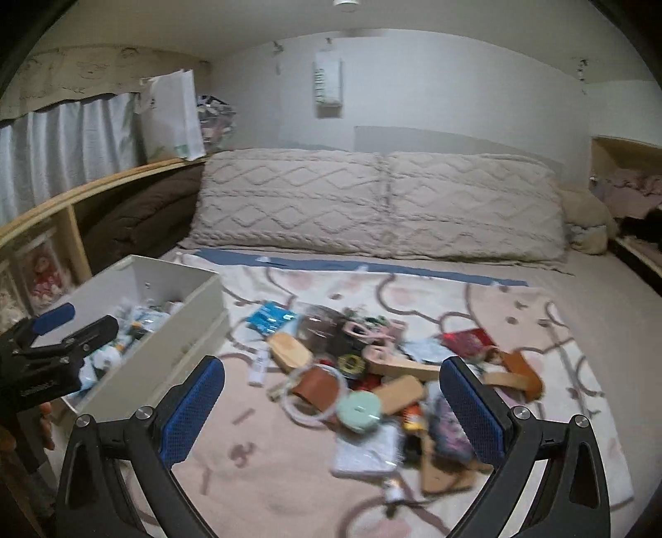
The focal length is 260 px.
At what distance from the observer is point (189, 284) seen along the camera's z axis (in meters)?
0.413

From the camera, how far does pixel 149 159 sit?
0.772 meters

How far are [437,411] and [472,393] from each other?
189 mm

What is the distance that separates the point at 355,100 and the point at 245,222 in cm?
82.1

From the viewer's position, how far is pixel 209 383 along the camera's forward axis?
0.302 feet

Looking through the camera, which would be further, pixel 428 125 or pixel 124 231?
pixel 428 125

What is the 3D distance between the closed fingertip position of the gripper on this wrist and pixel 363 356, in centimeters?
21.9

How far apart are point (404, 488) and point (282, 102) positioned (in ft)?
4.842

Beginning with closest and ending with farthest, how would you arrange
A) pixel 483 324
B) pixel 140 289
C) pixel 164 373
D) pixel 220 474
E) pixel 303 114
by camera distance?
1. pixel 220 474
2. pixel 164 373
3. pixel 483 324
4. pixel 140 289
5. pixel 303 114

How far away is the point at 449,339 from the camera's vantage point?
36.3cm

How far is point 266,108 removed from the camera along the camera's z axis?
108.6 cm

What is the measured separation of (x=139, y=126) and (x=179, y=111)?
11.47 inches

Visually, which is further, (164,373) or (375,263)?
(375,263)

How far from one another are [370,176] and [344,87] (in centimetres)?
63.4

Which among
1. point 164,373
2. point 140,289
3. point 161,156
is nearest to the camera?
point 164,373

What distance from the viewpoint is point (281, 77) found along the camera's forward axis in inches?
38.49

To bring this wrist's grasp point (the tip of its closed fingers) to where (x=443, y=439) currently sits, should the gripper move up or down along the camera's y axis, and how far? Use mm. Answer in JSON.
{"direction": "down", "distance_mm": 117}

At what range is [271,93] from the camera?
1.036 meters

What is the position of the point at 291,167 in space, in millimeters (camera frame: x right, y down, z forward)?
(-136, -389, 775)

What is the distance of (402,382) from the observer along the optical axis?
28.8cm

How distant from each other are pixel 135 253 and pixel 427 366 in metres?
0.768

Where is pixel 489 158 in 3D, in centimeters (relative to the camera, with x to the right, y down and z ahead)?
(55.3, -44.9, 69.9)

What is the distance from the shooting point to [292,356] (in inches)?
13.79

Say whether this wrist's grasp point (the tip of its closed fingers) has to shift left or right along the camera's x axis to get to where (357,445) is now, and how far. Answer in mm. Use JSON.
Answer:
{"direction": "right", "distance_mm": 26}

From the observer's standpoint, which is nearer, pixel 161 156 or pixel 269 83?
pixel 161 156

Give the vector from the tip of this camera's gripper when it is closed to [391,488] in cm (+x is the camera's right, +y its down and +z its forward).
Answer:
(5.7, 16.7, 6.3)

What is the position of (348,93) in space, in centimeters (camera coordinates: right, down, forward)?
(7.8, -92.3, 97.9)
